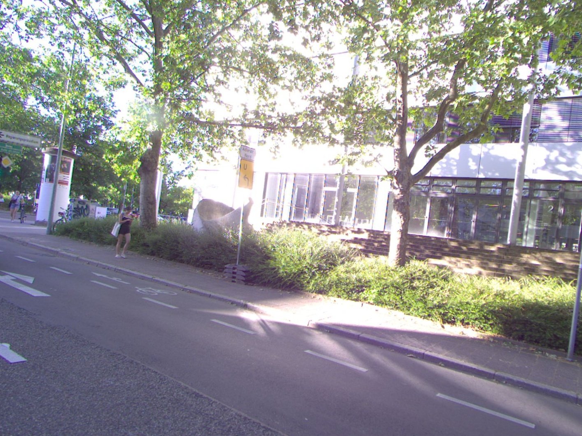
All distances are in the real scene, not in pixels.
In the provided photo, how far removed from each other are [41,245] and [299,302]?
10422mm

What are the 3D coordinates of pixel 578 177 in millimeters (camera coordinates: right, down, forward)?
(12864, -1772, 17132)

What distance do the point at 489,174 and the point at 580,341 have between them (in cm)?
1456

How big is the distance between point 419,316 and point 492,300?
57.4 inches

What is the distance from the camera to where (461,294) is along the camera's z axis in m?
8.01

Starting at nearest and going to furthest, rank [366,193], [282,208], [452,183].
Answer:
1. [452,183]
2. [282,208]
3. [366,193]

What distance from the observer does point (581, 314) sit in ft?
22.0

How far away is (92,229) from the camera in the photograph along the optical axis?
1649 centimetres

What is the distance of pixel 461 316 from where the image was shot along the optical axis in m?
7.71

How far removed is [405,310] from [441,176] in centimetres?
1431

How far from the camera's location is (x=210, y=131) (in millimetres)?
17324

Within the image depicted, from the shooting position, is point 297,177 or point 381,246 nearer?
point 381,246

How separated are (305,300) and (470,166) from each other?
14.7 m

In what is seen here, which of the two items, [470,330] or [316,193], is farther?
[316,193]

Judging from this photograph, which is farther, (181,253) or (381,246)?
(381,246)

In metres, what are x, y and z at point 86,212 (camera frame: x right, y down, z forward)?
(-9.38, -0.23, 19.88)

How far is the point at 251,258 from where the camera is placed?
11.2 m

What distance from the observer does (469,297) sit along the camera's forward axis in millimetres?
7851

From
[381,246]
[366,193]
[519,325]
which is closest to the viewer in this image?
[519,325]

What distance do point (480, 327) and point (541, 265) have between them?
7439mm

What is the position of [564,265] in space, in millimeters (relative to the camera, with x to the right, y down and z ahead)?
(9344, 1567, 12975)

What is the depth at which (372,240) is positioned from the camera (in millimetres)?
17605

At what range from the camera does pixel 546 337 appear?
22.2ft
